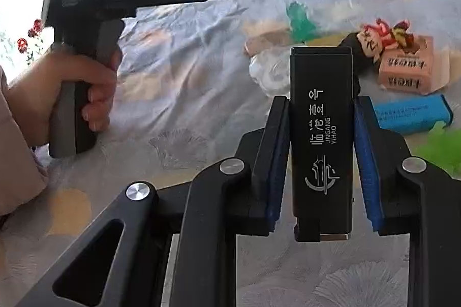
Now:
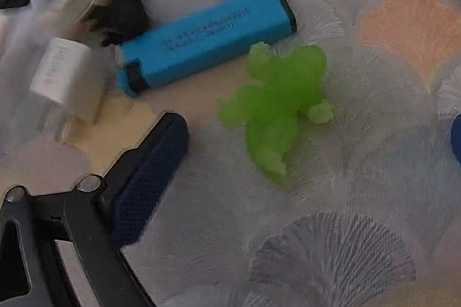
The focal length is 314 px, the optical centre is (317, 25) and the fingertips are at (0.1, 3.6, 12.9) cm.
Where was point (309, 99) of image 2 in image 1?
out of view
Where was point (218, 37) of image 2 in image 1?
[410, 118]
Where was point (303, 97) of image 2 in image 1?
[458, 154]
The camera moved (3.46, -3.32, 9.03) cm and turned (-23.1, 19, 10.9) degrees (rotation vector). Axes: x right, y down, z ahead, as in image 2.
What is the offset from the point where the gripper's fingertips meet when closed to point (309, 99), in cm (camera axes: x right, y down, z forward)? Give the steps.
Same point in image 1: out of view, so can't triangulate
Depth by eye ≈ 11.2 cm
Right of the camera = (x - centre x) · depth / focal length = (309 - 317) · 11.2 / 314 = -0.3 cm
Down from the camera = (y - centre y) · depth / focal length = (99 - 25) · 11.2 / 314 = 2.6 cm
Offset = (right, down, depth) - fingertips = (-0.3, 2.6, 11.2) - (0.1, 3.6, 12.9) = (-0.4, -1.0, -1.7) cm
Would closing now pinch that exact spot? maybe
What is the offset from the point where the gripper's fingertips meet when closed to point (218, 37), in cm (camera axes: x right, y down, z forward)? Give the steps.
Same point in image 1: (410, 118)
Lens distortion: too large to triangulate
Depth by eye ≈ 12.4 cm
Right of the camera ≈ -4.1 cm
Down from the camera ≈ 0.5 cm
Offset = (right, down, depth) - fingertips = (-4.1, 0.5, 12.4) - (0.1, 3.6, 12.9) = (-4.2, -3.1, -0.5) cm
Would closing now pinch that exact spot? no
